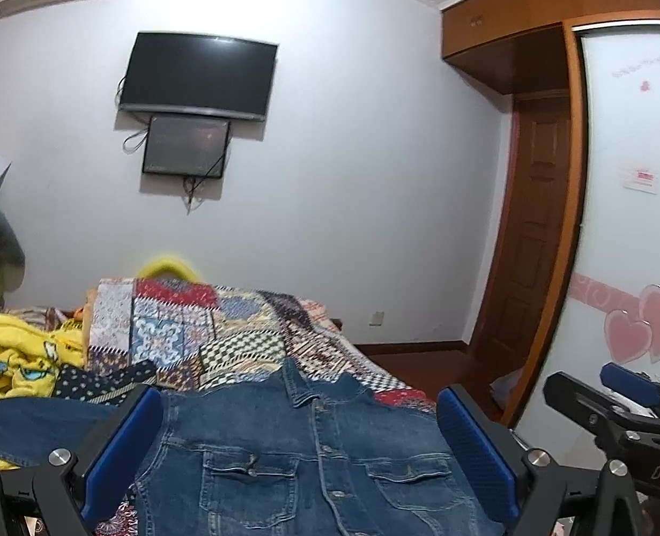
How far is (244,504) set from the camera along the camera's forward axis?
299 mm

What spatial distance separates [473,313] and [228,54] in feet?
7.724

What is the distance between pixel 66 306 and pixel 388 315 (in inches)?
76.52

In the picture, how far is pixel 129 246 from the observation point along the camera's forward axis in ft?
4.649

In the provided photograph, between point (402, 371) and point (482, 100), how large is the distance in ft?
6.531

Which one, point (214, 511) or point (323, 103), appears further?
point (323, 103)

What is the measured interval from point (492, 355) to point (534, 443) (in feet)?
3.491

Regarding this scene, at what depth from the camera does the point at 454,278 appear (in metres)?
2.259

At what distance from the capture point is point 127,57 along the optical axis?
45.87 inches

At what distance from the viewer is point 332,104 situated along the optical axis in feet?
5.356

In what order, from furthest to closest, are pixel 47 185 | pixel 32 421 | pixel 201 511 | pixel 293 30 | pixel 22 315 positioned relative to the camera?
1. pixel 293 30
2. pixel 47 185
3. pixel 22 315
4. pixel 32 421
5. pixel 201 511

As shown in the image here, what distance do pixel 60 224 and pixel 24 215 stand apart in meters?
0.242

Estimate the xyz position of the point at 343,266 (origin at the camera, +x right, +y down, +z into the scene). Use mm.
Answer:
(80, -12, 1897)

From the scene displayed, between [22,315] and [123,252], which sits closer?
[22,315]

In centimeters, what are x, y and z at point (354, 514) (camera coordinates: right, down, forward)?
(3.4, 27.0, 28.8)

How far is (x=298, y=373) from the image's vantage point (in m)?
0.584

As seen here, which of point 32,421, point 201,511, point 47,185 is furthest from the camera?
point 47,185

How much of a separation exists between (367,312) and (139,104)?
1.743 meters

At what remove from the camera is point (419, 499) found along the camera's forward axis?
344 millimetres

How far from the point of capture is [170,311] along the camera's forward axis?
2.521ft

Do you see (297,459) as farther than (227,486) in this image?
Yes

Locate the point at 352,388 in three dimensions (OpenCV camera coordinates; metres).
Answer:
(0.046, 0.232, 0.609)

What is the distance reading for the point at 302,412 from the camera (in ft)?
1.691
